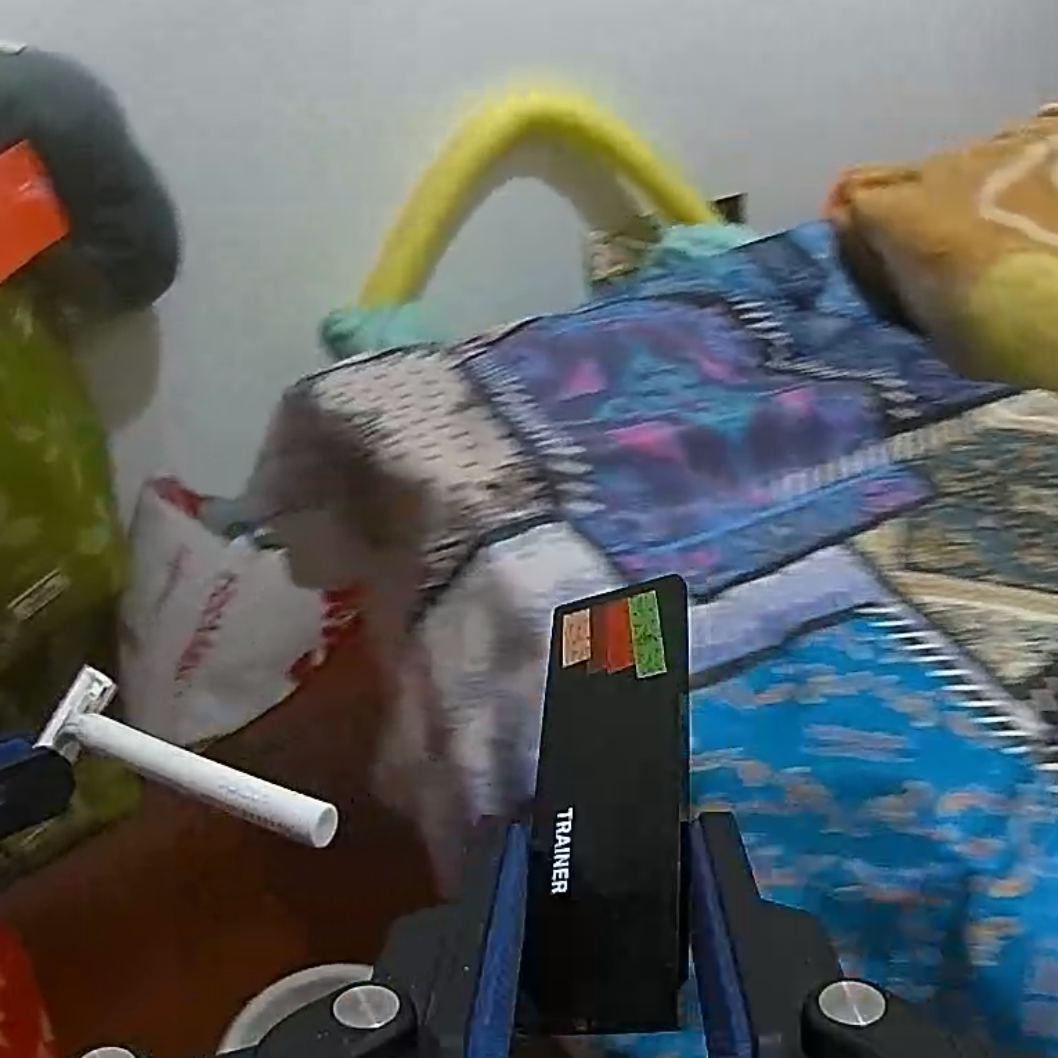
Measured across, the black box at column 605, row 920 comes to 2cm.
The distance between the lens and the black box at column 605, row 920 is 11cm.
